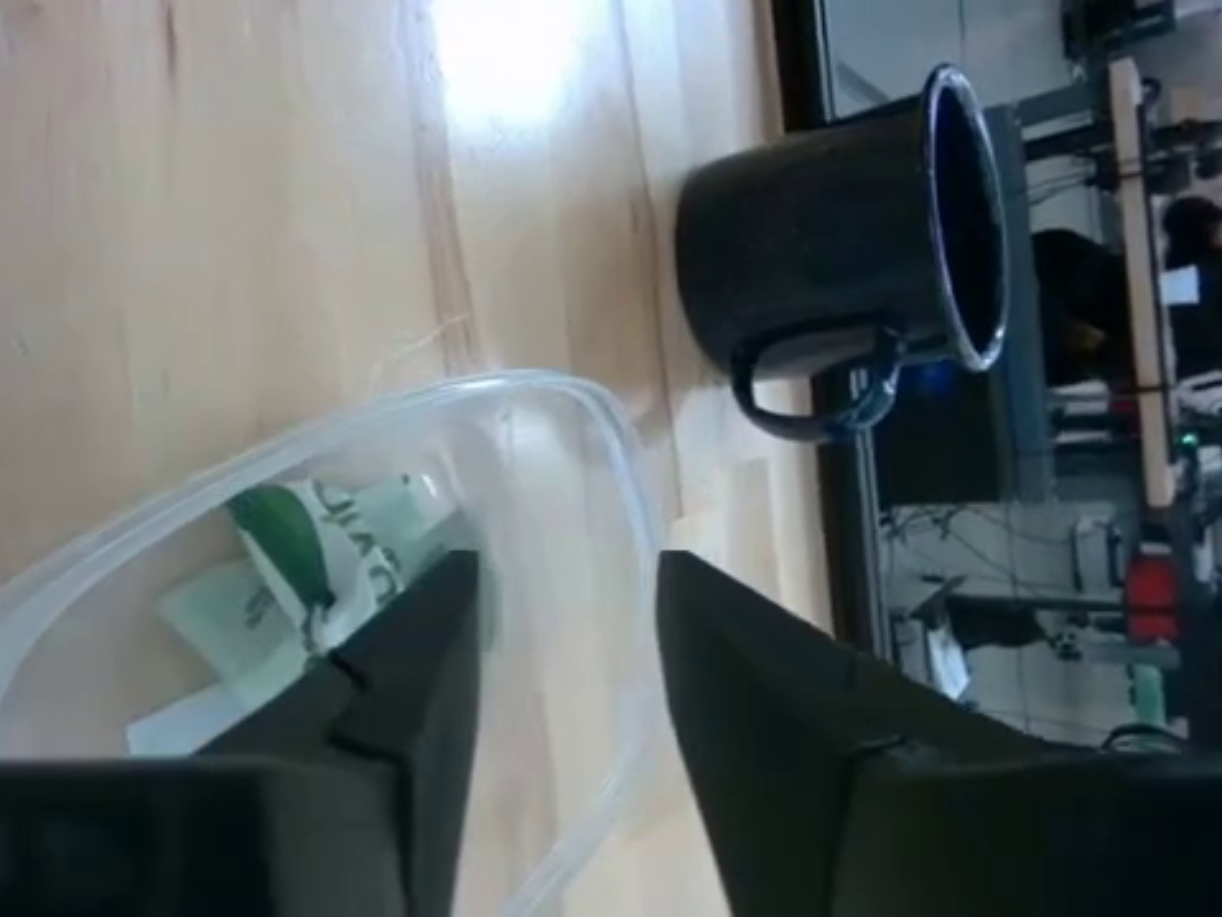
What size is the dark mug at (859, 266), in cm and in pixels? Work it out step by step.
True size: about 12.7 cm
Edges: (694, 336), (1001, 207)
Size in pixels = sqrt((1001 - 694)^2 + (336 - 207)^2) = 333 px
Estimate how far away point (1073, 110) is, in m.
2.346
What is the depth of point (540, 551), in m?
0.236
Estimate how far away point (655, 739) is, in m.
0.279
